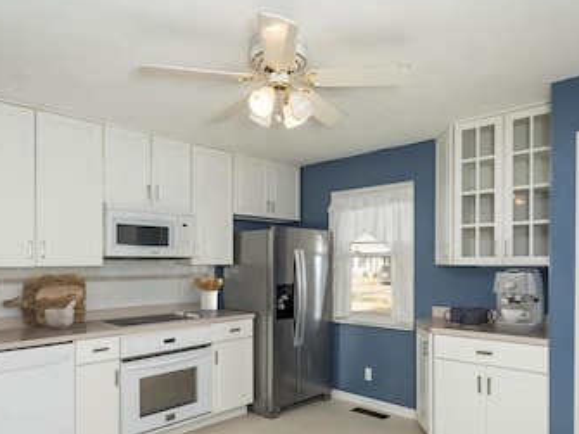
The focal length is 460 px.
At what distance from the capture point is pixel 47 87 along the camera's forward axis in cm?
304

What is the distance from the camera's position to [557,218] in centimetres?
263

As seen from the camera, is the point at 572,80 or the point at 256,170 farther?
the point at 256,170

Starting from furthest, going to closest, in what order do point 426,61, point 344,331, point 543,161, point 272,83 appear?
1. point 344,331
2. point 543,161
3. point 426,61
4. point 272,83

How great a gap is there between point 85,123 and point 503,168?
3046mm

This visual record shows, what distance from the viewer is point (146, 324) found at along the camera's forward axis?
11.6 ft

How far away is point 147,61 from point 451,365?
8.71 feet

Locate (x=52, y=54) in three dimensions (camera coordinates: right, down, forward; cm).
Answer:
(-120, -81, 259)

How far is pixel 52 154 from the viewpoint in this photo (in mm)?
3442

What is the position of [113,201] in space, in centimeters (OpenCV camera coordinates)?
(-135, -9, 371)

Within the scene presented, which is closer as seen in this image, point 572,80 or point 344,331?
point 572,80

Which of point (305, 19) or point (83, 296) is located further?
point (83, 296)

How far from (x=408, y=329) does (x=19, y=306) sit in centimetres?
314

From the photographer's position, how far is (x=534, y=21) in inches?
82.8

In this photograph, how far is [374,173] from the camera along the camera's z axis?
14.6ft

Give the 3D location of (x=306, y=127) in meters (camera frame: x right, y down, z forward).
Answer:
(0.15, -0.67, 3.70)

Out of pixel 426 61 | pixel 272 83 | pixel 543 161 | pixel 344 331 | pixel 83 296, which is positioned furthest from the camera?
pixel 344 331

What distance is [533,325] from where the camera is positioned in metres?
2.97

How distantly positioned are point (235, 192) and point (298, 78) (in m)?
2.49

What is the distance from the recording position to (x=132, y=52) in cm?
254

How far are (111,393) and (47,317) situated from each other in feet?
2.35

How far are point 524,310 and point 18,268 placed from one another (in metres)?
3.66

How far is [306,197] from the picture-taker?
508 centimetres
